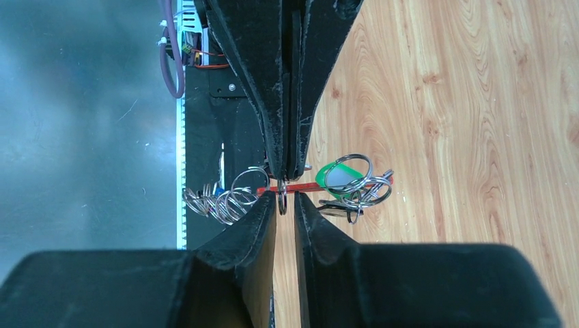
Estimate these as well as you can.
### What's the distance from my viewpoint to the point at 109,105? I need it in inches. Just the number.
16.9

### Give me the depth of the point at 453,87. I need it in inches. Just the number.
19.4

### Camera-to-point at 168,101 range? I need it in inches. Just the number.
17.3

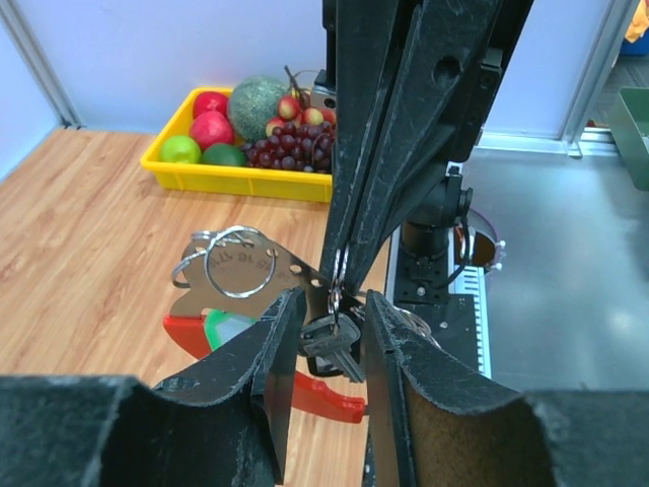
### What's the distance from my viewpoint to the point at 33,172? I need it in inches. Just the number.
32.0

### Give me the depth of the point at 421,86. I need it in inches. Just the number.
5.4

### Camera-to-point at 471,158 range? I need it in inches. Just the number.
30.1

